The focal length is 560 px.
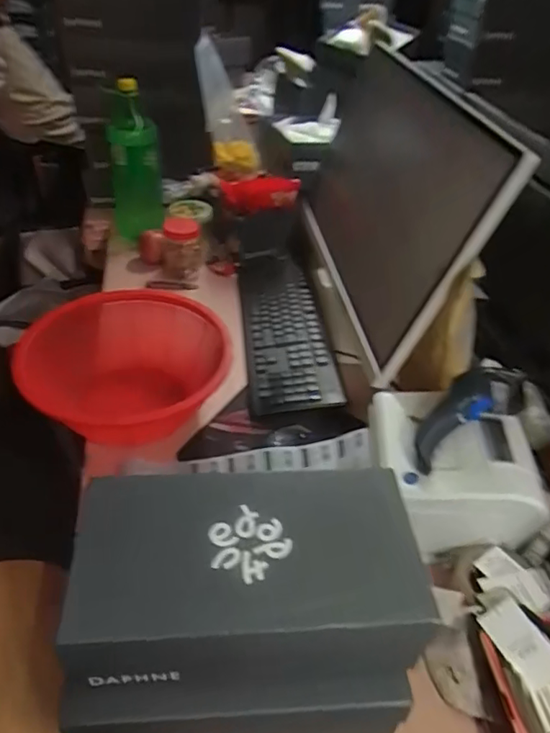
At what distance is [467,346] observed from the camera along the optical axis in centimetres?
83.9

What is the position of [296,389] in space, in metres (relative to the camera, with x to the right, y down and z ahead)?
(0.034, 0.037, 0.883)

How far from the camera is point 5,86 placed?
1.629 metres

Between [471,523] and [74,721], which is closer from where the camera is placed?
[74,721]

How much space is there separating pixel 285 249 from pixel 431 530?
2.340 ft

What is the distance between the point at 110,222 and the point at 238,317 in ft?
1.252

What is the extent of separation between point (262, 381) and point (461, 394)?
33.9cm

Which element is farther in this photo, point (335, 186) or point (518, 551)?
point (335, 186)

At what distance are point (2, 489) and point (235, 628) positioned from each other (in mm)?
1854

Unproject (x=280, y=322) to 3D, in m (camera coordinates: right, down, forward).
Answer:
(0.010, -0.079, 1.022)

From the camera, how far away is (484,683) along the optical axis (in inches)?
22.12

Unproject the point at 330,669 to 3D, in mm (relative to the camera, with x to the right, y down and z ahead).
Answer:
(48, 261, 486)

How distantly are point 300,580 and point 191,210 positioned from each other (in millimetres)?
866

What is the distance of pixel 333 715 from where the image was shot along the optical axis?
1.603 ft

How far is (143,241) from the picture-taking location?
1.156 metres

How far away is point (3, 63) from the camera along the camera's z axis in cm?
152.5

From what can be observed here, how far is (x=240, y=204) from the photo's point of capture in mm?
1128

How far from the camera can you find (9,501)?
80.46 inches

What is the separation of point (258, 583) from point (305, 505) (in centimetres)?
8.5

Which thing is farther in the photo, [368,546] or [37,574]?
[37,574]

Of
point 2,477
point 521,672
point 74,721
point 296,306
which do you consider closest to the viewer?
point 74,721

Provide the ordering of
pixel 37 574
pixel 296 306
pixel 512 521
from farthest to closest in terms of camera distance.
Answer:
pixel 296 306 > pixel 37 574 > pixel 512 521

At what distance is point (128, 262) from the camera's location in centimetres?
120.7
